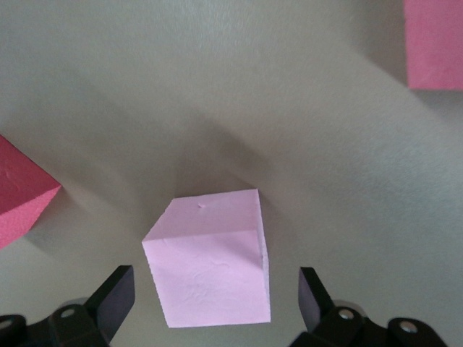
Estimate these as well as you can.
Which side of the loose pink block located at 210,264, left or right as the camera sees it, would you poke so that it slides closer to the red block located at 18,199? right
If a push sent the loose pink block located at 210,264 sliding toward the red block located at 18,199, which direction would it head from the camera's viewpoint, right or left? left
